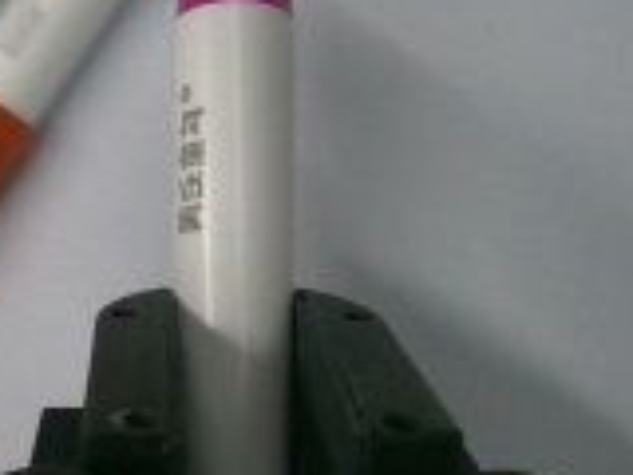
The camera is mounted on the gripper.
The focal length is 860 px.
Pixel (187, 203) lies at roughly nine centimetres from the camera.
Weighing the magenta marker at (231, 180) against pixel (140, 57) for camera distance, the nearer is the magenta marker at (231, 180).
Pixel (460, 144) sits thirteen centimetres from the camera.
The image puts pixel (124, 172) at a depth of fourteen centimetres.
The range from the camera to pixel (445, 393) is thirteen centimetres.
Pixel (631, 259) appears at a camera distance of thirteen centimetres.
